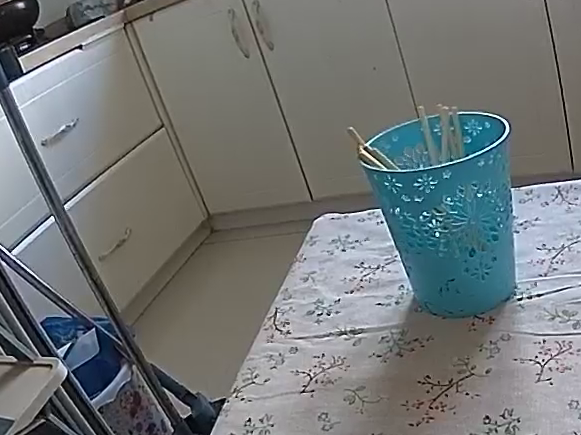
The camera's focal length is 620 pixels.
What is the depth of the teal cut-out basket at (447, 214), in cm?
54.6
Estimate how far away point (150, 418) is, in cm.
106.4
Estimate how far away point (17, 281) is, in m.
1.233
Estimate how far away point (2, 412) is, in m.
0.519
